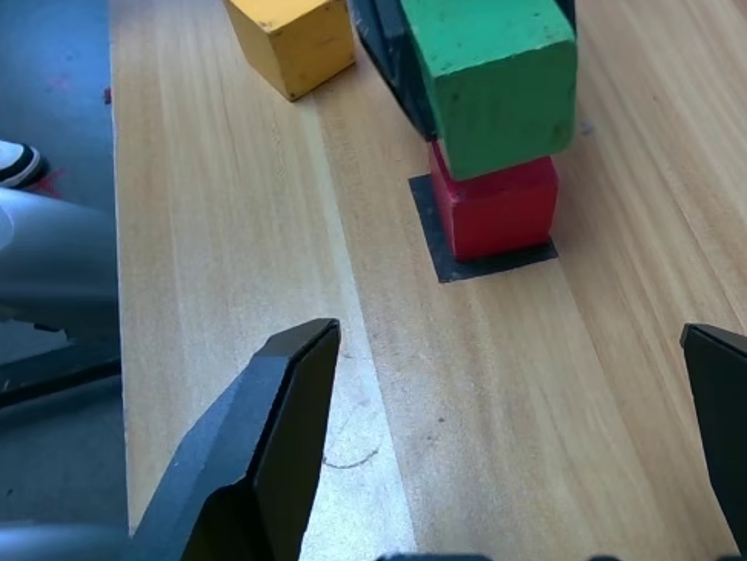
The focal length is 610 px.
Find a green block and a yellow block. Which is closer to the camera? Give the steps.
Green block: pixel (494, 37), depth ~ 16.1 cm
Yellow block: pixel (289, 14), depth ~ 24.9 cm
Compare the depths: 16.1 < 24.9
Closer to the camera: green block
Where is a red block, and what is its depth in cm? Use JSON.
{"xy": [497, 212], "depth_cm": 21.7}
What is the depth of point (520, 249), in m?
0.243
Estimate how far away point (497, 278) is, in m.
0.238
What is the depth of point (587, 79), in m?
0.284
